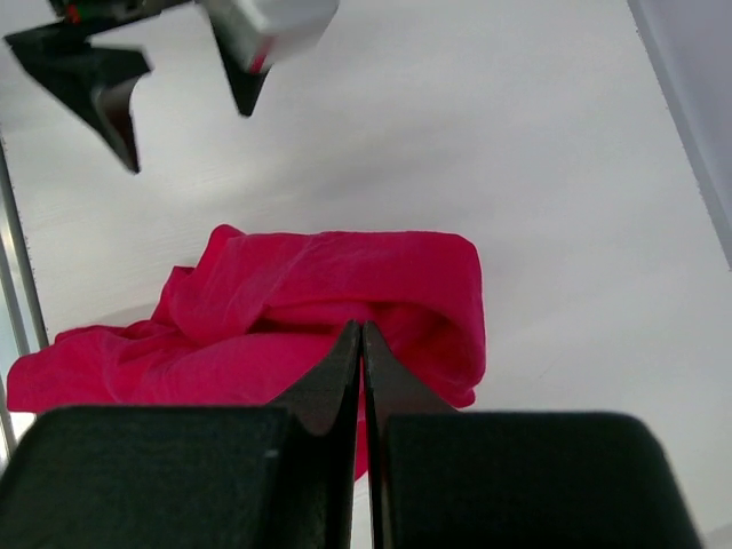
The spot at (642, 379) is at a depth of 18.1 in.
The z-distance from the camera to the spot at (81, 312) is 16.9 in.
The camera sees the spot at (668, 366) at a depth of 18.3 in.
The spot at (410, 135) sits 18.7 in from the camera.
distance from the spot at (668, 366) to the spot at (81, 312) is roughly 23.5 in
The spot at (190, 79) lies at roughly 18.3 in from the camera.
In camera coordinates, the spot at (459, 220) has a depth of 18.4 in.
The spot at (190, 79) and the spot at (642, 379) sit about 22.2 in from each other.
